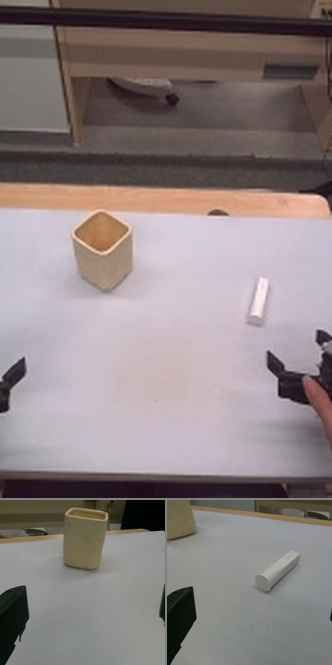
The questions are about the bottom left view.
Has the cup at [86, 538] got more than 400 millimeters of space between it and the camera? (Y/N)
N

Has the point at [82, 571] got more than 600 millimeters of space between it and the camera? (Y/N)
N

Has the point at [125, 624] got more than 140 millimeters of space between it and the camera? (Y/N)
Y

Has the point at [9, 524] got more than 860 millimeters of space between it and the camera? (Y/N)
Y

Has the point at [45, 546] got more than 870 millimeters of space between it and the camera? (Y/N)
N

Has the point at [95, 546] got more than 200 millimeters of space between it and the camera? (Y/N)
Y

